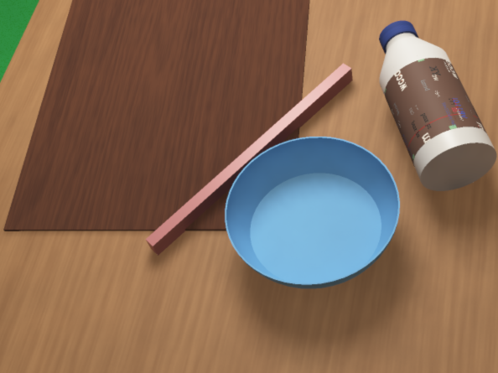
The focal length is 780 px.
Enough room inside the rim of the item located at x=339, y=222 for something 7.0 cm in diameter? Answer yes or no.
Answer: yes
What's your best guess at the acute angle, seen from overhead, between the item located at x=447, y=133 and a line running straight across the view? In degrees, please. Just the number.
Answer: 78
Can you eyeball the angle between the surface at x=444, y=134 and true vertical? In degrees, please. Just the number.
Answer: 77
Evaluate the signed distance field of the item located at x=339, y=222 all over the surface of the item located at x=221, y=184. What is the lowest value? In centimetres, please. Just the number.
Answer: 2.3
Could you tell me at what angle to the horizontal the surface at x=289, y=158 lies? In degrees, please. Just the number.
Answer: 66
